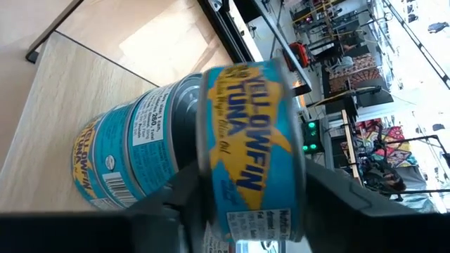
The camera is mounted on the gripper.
From the wrist cam's point of view, where is the blue tuna tin at (246, 147) relative to the gripper's aim, horizontally and vertically? No need to be exact.
Left 0 cm, then up 2 cm
